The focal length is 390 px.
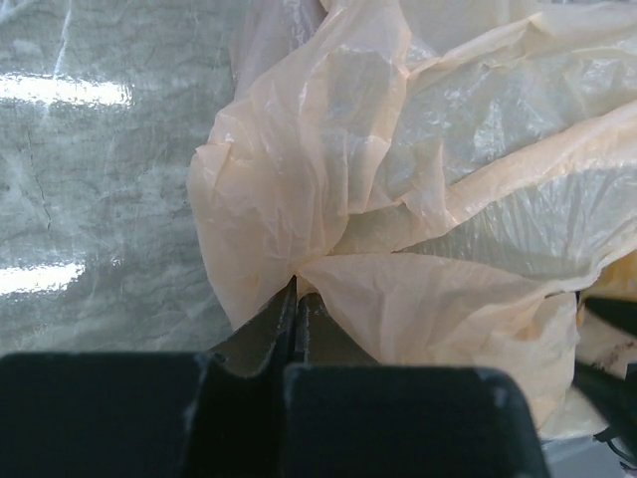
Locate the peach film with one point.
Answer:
(328, 178)

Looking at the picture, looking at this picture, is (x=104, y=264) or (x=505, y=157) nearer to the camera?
(x=104, y=264)

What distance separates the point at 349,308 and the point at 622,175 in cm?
19.4

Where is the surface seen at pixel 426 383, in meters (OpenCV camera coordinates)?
(0.009, 0.012, 0.032)

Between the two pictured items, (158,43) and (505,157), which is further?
(505,157)

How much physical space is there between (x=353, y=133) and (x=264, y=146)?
0.04 meters

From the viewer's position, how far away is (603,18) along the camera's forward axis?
9.11 inches

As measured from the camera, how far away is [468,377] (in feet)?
0.11

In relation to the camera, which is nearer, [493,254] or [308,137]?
[308,137]

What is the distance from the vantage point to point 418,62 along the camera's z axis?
0.20 m

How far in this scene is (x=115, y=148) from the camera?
0.581ft

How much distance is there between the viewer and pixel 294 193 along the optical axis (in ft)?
0.56

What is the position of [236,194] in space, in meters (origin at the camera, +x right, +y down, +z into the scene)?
(-0.035, -0.020, 0.170)

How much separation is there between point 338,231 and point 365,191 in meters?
0.03

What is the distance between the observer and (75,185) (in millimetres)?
173

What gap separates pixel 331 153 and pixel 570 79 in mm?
164

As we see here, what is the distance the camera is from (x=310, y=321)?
100mm

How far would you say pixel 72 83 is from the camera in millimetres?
166
